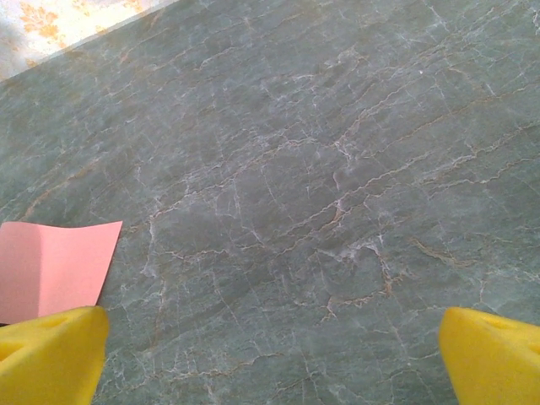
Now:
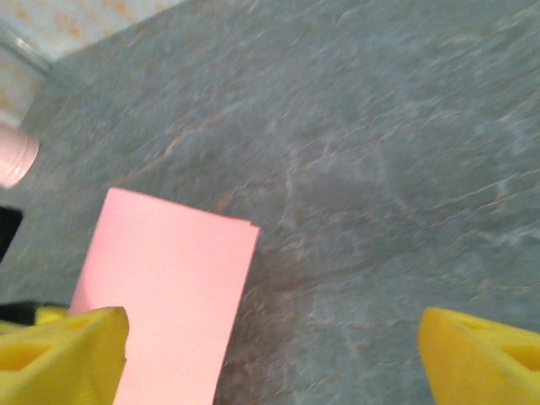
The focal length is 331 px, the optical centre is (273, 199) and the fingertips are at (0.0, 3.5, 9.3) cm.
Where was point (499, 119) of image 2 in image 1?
[333, 143]
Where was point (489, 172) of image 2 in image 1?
[328, 193]
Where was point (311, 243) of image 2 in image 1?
[173, 289]
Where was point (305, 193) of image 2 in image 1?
[167, 237]
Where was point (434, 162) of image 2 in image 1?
[282, 189]
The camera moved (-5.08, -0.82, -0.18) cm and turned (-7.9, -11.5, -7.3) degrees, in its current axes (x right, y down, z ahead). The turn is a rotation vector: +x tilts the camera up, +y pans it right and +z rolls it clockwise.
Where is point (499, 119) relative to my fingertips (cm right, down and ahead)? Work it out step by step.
Match in image 1: (333, 143)
Lens distortion: small
Corrected for the turn = (333, 143) rotated by (7.9, 11.5, 7.3) degrees = (419, 103)
Disparity in x = 419 - 499 = -80 px
Pixels from centre = 419 - 273 = 146 px
Depth = (focal length * move right - pixels from centre * move ahead) / disparity = (331 * (-5.08) - 146 * (-0.18)) / (-80) = (-1681.48 - (-26.28)) / (-80) = -1655.2 / (-80) = 20.7 cm
Right of the camera ~ 14.4 cm
Down from the camera ~ -5.1 cm
From the fingertips = (right, down, depth) - fingertips = (14.4, -5.1, 20.7) - (0.0, 3.5, 9.3) = (14.4, -8.6, 11.4) cm
Would closing now pinch that exact spot? no
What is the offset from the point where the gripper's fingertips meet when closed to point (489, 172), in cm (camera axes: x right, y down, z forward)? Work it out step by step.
Match in image 1: (328, 193)
Lens distortion: small
Corrected for the turn = (328, 193) rotated by (7.9, 11.5, 7.3) degrees = (404, 157)
Disparity in x = 404 - 489 = -85 px
Pixels from centre = 404 - 273 = 131 px
Depth = (focal length * move right - pixels from centre * move ahead) / disparity = (331 * (-5.08) - 131 * (-0.18)) / (-85) = (-1681.48 - (-23.58)) / (-85) = -1657.9 / (-85) = 19.5 cm
Right of the camera ~ 12.9 cm
Down from the camera ~ -1.6 cm
From the fingertips = (right, down, depth) - fingertips = (12.9, -1.6, 19.5) - (0.0, 3.5, 9.3) = (12.9, -5.1, 10.2) cm
Would closing now pinch that exact spot? no
